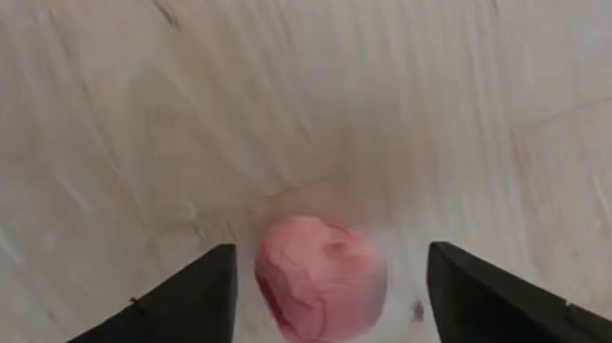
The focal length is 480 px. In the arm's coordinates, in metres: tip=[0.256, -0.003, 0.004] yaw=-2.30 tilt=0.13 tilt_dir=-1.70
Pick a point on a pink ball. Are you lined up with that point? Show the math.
Pink ball: at (320, 273)
Where the gripper would land: (330, 261)
Error right in the image ≈ -0.005 m
Error up in the image ≈ 0.002 m
Image right, in the arm's axes = (cos(yaw), sin(yaw)) = (cos(-2.30), sin(-2.30)) = (-0.666, -0.746)
Image up, in the arm's axes = (-sin(yaw), cos(yaw)) = (0.746, -0.666)
Move = error right · image right + error up · image up = -0.005 · (-0.666, -0.746) + 0.002 · (0.746, -0.666) = (0.005, 0.002) m
New position = tip + move = (0.256, -0.003) + (0.005, 0.002) = (0.261, -0.001) m
Distance to move = √(0.005² + 0.002²) = 0.005 m
Lined up (within 0.02 m)? 0.005 < 0.02, so yes
